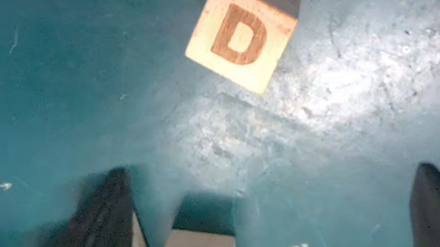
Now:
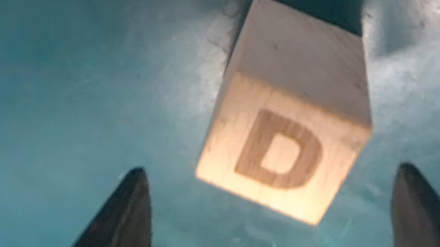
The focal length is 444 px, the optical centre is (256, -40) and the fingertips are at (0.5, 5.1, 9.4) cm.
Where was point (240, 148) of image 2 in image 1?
[216, 32]
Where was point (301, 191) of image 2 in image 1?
[252, 66]
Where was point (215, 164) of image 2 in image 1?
[199, 45]
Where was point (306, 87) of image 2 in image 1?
out of view
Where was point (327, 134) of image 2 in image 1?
[270, 22]
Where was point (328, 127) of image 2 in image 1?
[271, 17]
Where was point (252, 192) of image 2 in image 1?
[221, 68]
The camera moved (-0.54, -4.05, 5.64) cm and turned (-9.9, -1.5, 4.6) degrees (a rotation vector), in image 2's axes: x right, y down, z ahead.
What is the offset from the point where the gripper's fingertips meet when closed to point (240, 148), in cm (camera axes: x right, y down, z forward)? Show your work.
Same point in image 1: (216, 32)
Lens distortion: small
Corrected for the turn = (216, 32) rotated by (9.9, 1.5, -4.6) degrees = (231, -43)
Disparity in y = -43 - 148 = -191 px
Pixels from centre = -43 - (-40) = -3 px
Depth = (focal length * move down - pixels from centre * move ahead) / disparity = (444 * (-4.05) - (-3) * 5.64) / (-191) = (-1798.2 - (-16.92)) / (-191) = -1781.28 / (-191) = 9.3 cm
Right of the camera ≈ -0.3 cm
Down from the camera ≈ 3.7 cm
From the fingertips = (right, down, depth) - fingertips = (-0.3, 3.7, 9.3) - (0.5, 5.1, 9.4) = (-0.8, -1.4, -0.1) cm
Is that point where the fingertips would close? maybe
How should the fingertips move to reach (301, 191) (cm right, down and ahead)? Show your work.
Same point in image 1: (252, 66)
Lens distortion: small
Corrected for the turn = (252, 66) rotated by (9.9, 1.5, -4.6) degrees = (269, -13)
Disparity in y = -13 - 191 = -204 px
Pixels from centre = -13 - (-40) = 27 px
Depth = (focal length * move down - pixels from centre * move ahead) / disparity = (444 * (-4.05) - 27 * 5.64) / (-204) = (-1798.2 - 152.28) / (-204) = -1950.48 / (-204) = 9.6 cm
Right of the camera ≈ 1.0 cm
Down from the camera ≈ 4.7 cm
From the fingertips = (right, down, depth) - fingertips = (1.0, 4.7, 9.6) - (0.5, 5.1, 9.4) = (0.5, -0.4, 0.2) cm
Is that point where the fingertips would close? yes
